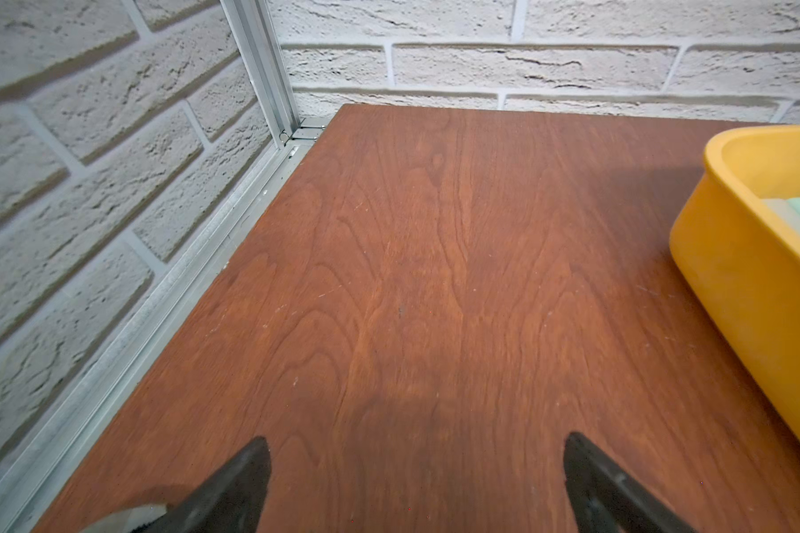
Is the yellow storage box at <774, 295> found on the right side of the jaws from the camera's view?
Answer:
yes
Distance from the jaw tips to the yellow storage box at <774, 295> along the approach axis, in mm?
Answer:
62 mm
